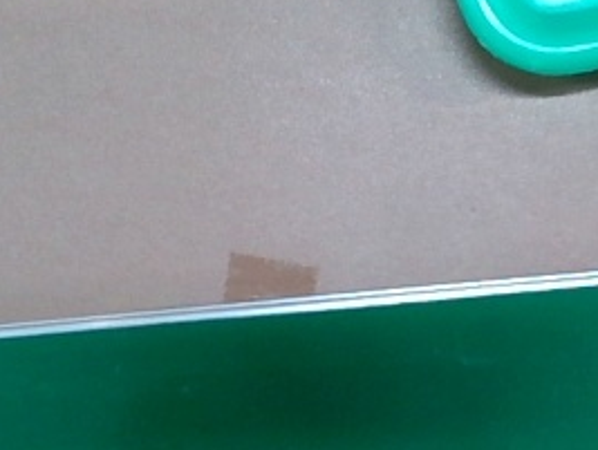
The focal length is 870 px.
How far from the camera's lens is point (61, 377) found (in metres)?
0.223

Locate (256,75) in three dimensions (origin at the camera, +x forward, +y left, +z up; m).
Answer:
(0.285, 0.013, 0.047)

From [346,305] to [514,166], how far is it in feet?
0.300

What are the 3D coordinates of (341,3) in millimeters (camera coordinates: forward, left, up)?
(280, -14, 70)

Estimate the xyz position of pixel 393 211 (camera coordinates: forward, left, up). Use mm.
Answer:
(280, -31, 4)

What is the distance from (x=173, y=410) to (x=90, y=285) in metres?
0.086

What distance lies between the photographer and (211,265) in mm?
288

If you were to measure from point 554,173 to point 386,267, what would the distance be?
6.2cm

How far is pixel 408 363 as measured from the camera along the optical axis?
0.213 metres

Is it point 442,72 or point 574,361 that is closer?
point 574,361

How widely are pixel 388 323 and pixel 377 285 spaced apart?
0.068 meters

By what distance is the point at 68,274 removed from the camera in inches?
11.59

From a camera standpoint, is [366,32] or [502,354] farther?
[366,32]

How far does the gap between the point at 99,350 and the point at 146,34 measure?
0.373 ft

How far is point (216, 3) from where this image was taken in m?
0.286

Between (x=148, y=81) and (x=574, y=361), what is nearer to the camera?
(x=574, y=361)

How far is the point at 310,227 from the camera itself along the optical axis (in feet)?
0.930

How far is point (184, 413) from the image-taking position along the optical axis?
0.720 feet

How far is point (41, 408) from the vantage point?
0.735 feet

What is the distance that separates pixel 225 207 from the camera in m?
0.287

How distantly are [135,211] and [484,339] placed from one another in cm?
13.1
